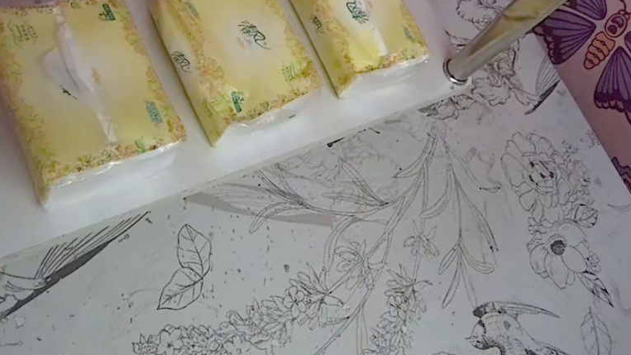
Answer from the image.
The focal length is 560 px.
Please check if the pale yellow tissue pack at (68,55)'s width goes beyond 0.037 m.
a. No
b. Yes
b
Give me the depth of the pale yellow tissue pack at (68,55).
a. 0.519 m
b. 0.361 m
b
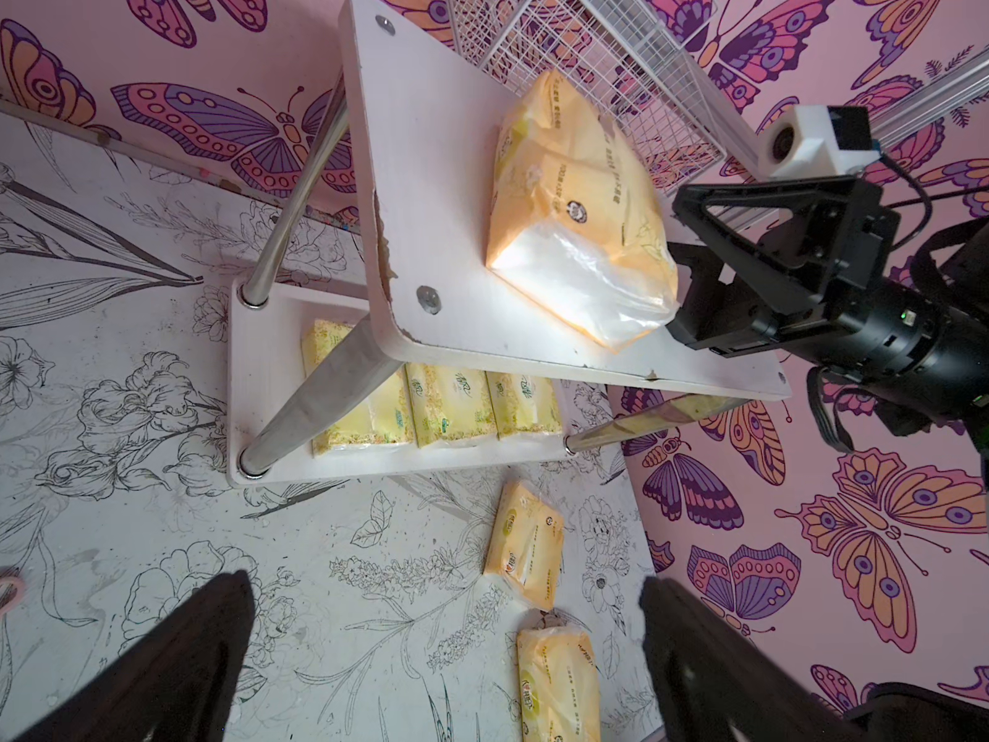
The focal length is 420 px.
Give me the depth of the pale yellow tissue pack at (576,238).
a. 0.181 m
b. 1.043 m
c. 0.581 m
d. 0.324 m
a
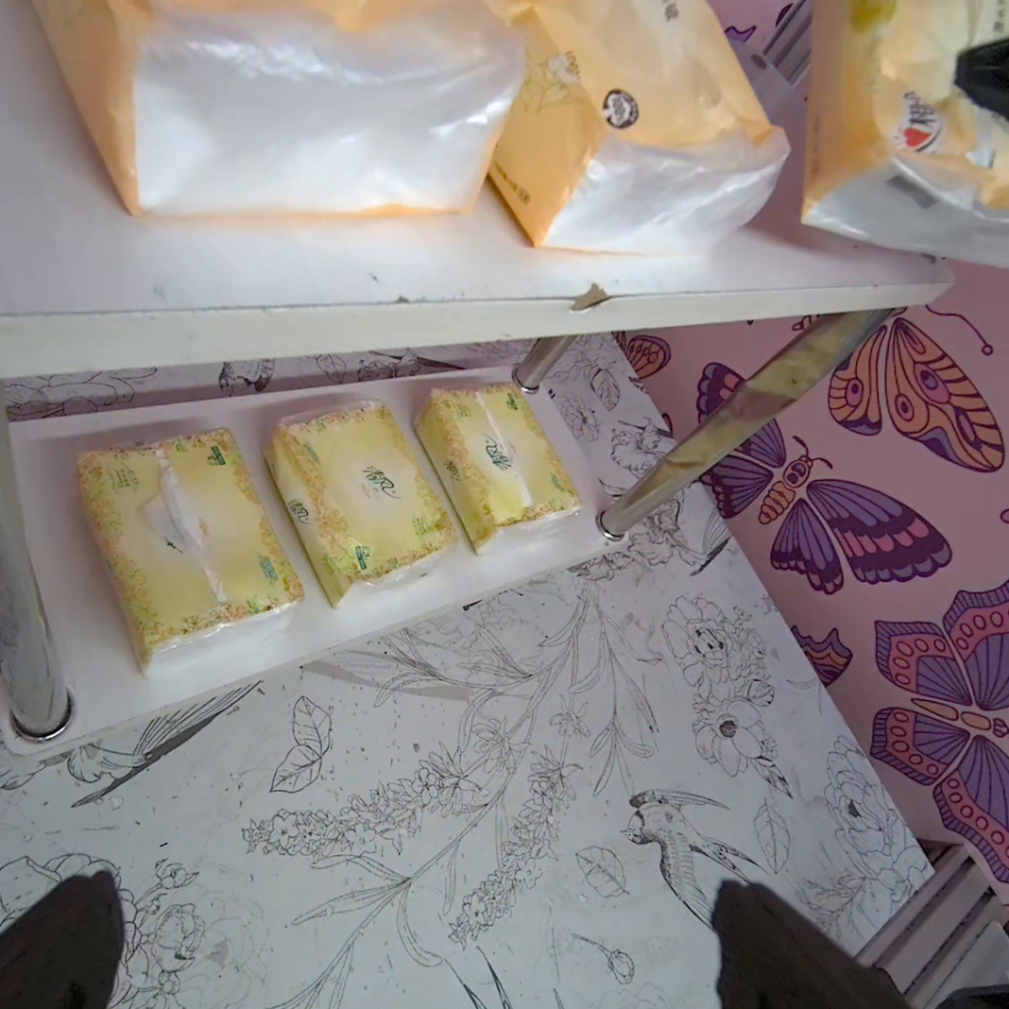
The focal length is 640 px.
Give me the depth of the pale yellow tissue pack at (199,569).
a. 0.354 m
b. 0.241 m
a
